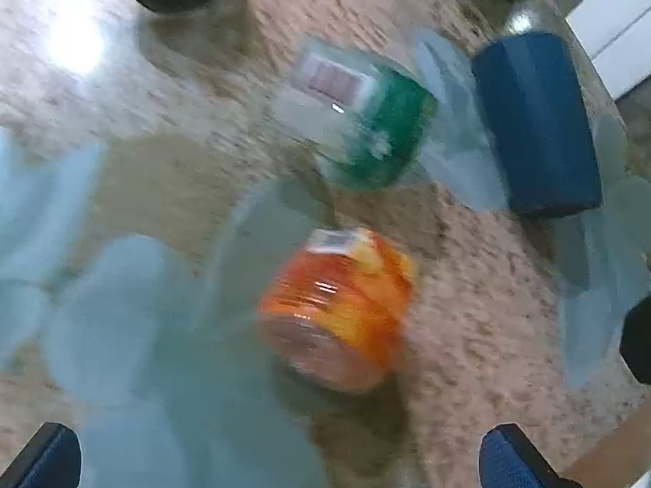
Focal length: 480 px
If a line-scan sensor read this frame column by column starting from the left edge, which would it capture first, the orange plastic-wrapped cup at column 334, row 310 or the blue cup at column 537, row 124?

the orange plastic-wrapped cup

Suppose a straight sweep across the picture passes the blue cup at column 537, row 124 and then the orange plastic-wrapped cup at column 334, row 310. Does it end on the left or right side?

left

